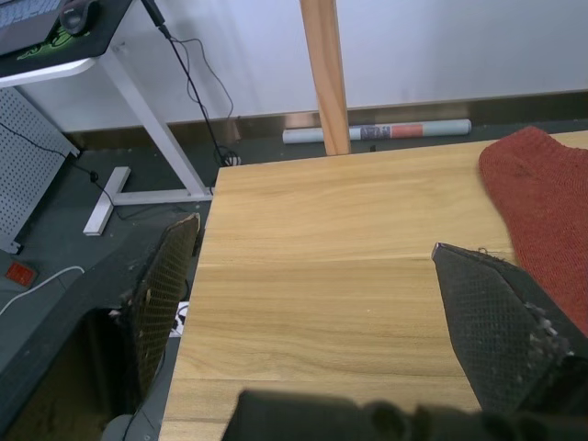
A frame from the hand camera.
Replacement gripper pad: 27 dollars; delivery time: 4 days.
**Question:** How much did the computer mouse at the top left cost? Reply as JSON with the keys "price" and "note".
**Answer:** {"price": null, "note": "can't tell from the photo"}

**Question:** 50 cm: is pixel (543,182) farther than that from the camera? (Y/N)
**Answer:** N.

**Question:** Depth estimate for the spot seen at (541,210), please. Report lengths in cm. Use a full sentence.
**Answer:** The camera is separated from the spot seen at (541,210) by 23.9 cm.

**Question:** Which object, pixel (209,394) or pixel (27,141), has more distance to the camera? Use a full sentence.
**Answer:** Comparing pixel (209,394) with pixel (27,141), the object at greater depth is pixel (27,141).

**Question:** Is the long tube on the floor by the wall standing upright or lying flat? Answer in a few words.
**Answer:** Lying flat.

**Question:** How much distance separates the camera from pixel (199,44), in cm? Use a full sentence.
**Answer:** The distance between the lens and pixel (199,44) is 101.8 cm.

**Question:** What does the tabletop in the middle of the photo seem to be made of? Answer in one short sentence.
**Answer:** It seems to be made of light-coloured wood.

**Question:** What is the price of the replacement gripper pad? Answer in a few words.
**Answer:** 27 dollars

